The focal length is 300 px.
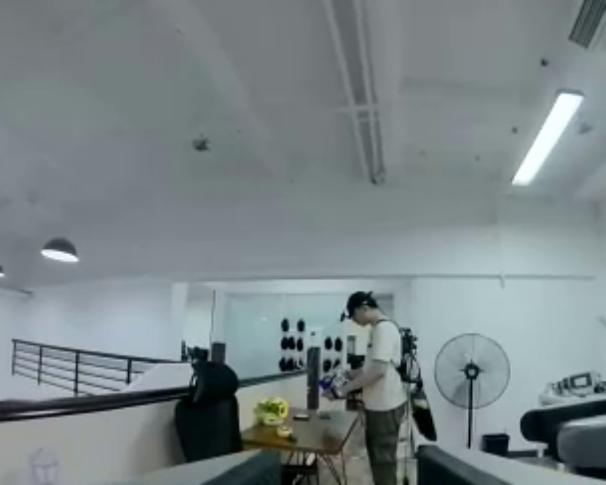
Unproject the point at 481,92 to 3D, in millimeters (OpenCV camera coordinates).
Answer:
(1543, -1415, 2349)

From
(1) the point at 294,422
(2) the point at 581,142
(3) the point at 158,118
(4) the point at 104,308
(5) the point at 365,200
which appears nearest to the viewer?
(1) the point at 294,422

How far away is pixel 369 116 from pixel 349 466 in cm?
349.6

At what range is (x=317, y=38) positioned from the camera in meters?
2.296

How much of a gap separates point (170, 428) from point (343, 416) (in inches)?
54.43

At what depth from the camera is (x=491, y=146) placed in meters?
2.939

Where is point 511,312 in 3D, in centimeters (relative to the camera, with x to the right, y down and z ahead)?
(234.3, 72.4, 281.9)

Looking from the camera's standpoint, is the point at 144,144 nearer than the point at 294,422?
No

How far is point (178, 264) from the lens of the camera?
4.379 metres

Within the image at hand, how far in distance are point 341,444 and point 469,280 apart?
255.2 cm

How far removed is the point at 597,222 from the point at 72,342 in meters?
8.719

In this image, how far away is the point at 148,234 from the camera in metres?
4.726

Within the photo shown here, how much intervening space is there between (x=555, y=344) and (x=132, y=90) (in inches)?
208.15

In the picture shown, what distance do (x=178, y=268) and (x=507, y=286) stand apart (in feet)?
14.503

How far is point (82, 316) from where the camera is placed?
5.067 metres

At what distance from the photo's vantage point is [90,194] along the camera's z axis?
4.789 metres

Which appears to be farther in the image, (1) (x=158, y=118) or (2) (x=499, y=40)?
(1) (x=158, y=118)

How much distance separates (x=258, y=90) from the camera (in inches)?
114.15

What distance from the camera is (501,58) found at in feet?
6.461

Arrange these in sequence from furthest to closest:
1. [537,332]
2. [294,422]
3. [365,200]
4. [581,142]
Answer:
1. [365,200]
2. [537,332]
3. [581,142]
4. [294,422]

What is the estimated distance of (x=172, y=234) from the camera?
4568mm

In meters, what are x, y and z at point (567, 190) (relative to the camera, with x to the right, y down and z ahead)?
(3.222, -0.791, 2.928)

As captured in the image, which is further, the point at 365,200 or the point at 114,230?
the point at 114,230
